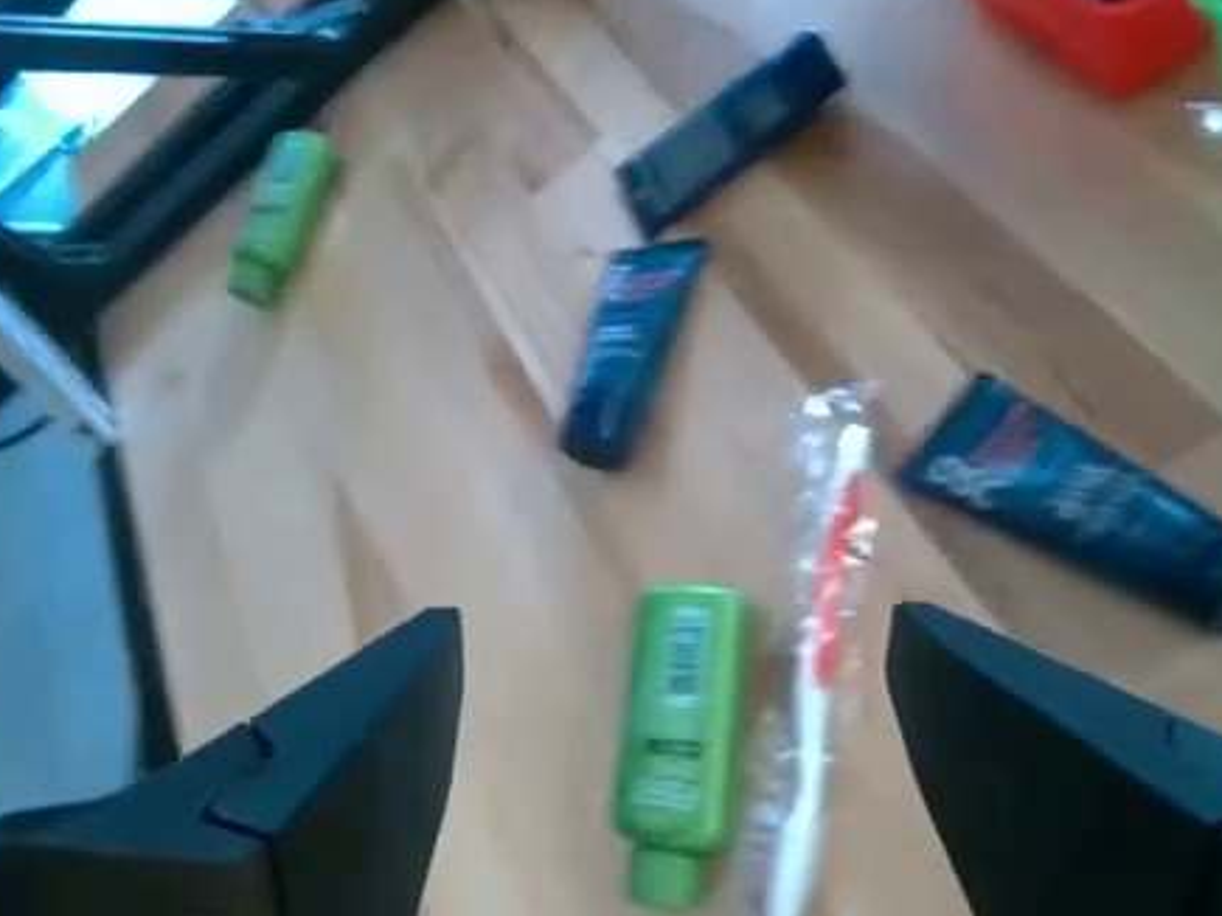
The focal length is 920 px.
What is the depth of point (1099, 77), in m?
0.308
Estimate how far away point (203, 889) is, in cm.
5.0
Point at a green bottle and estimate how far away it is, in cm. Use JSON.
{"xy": [672, 740], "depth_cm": 28.0}
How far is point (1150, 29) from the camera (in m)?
0.278
